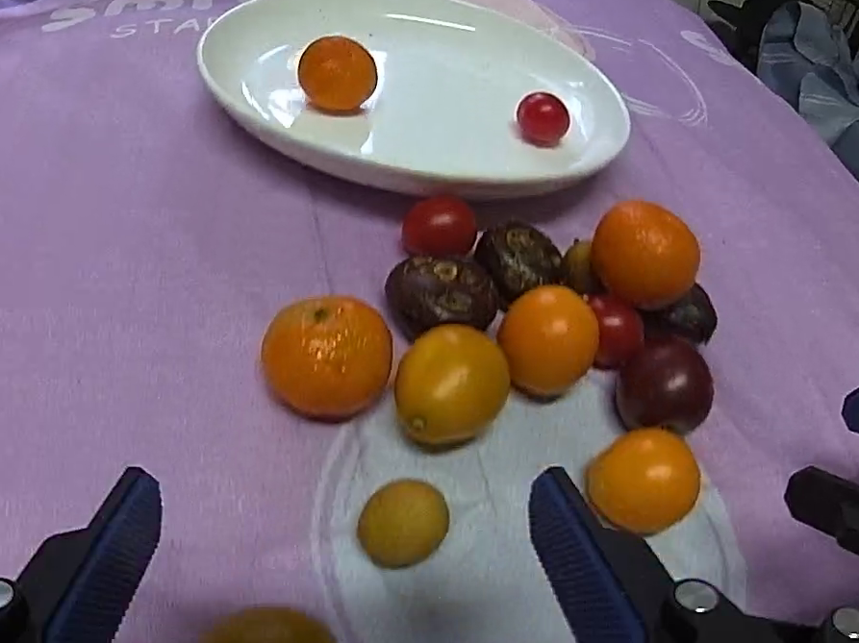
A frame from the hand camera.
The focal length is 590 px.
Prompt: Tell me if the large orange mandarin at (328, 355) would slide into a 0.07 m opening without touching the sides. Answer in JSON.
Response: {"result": true}

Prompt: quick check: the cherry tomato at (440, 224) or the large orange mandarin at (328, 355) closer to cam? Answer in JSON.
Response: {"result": "large orange mandarin"}

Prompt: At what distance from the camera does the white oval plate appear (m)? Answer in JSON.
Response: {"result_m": 0.377}

